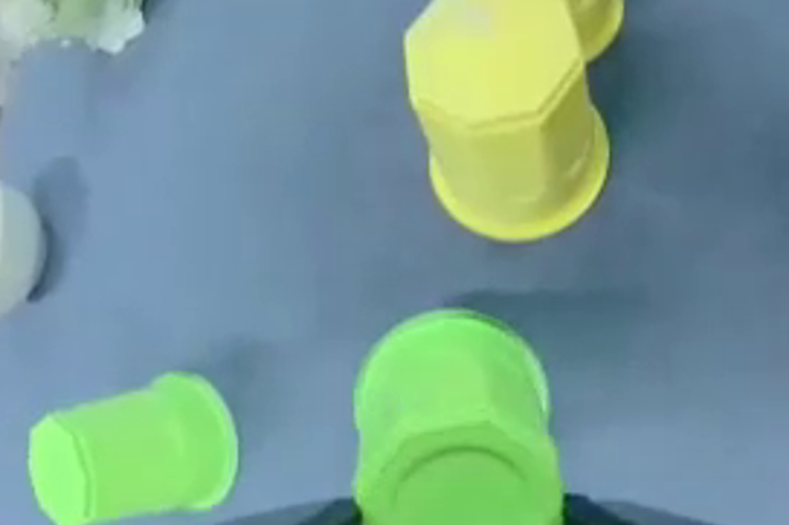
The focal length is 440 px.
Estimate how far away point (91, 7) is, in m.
0.213
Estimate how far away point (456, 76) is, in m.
0.105
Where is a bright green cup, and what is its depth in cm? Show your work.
Location: (453, 459)
Edge pixels: (356, 470), (553, 438)
Apparent size = sqrt((553 - 356)^2 + (470 - 438)^2) = 200 px
Actual size ≈ 4.5 cm
Depth = focal length * actual size / apparent size = 440 * 4.5 / 200 = 9.9 cm
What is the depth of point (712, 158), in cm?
16.2
